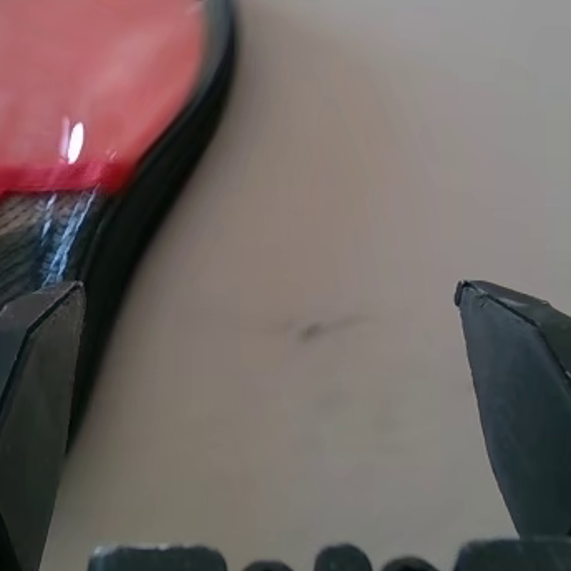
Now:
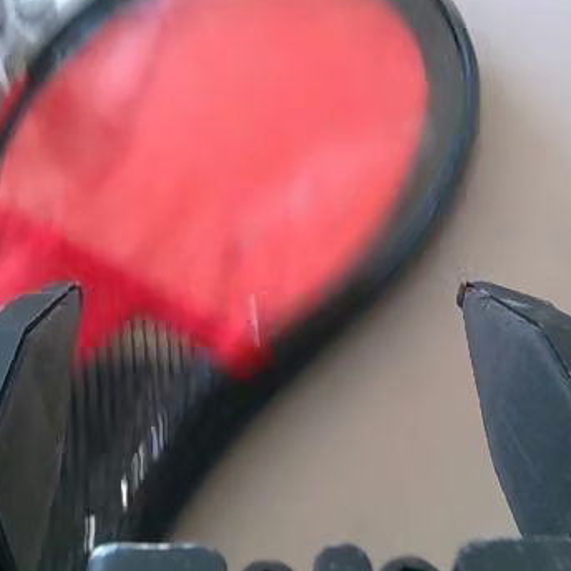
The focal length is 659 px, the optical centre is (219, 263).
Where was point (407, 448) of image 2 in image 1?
hidden
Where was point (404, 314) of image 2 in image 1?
[125, 424]
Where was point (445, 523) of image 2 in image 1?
out of view
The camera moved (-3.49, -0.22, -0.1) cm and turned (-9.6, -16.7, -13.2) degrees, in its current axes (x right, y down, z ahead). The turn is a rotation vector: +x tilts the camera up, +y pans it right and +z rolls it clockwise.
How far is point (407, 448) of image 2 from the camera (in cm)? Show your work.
Match in image 1: hidden, so can't triangulate
Depth by eye: about 19.1 cm
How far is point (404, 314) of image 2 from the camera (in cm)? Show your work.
Match in image 1: (125, 424)
Lens distortion: small
With the camera's turn undone = (125, 424) rotated by (9.6, 16.7, 13.2) degrees = (296, 307)
Parallax in x = 296 - 404 = -108 px
Pixels from centre = 296 - 219 = 77 px
Depth = (focal length * move right - pixels from centre * move ahead) / parallax = (659 * (-3.49) - 77 * (-0.1)) / (-108) = (-2299.91 - (-7.7)) / (-108) = -2292.21 / (-108) = 21.2 cm
